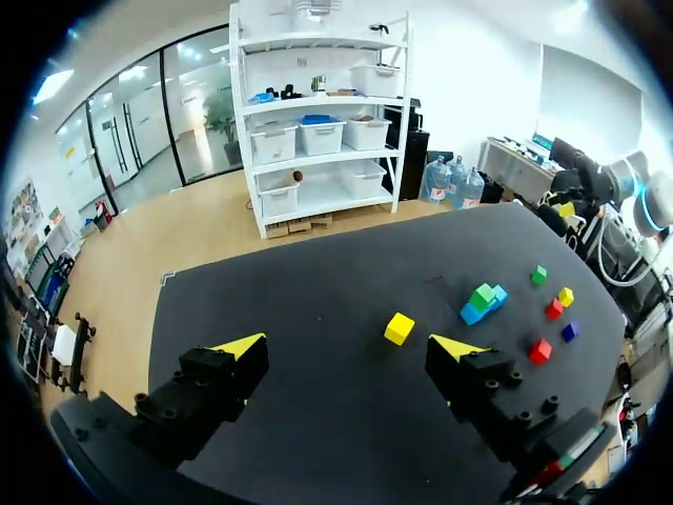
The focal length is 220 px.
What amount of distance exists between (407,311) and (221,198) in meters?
2.356

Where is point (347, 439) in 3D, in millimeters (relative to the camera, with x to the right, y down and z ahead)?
(1, 218, 199)

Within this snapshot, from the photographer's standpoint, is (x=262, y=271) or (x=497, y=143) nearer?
(x=262, y=271)

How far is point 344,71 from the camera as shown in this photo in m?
1.299

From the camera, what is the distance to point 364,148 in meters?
1.426

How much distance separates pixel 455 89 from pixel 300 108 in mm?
1641

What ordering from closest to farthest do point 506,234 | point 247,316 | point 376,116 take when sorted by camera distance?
point 247,316
point 506,234
point 376,116

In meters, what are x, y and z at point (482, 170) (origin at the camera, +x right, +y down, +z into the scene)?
(1.730, -1.101, 2.283)

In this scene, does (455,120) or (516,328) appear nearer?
(516,328)

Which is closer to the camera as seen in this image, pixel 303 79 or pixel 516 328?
pixel 516 328

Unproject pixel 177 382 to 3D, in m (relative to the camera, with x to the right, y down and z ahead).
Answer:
(-0.061, 0.045, 0.053)

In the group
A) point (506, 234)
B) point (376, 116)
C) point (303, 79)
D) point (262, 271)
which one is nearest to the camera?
point (262, 271)

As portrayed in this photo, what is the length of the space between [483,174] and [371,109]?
1.354 metres

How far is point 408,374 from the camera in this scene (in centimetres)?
26.4

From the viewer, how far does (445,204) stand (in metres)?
2.011

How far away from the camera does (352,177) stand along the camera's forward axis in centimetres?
157.1

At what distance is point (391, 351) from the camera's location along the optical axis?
0.290 m

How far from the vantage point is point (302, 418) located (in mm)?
218

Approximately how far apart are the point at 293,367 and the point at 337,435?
109mm

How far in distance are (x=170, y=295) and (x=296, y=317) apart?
0.275 m

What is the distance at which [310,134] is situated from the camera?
122.8 cm

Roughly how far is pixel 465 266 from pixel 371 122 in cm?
129.3

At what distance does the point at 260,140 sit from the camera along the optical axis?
3.712ft
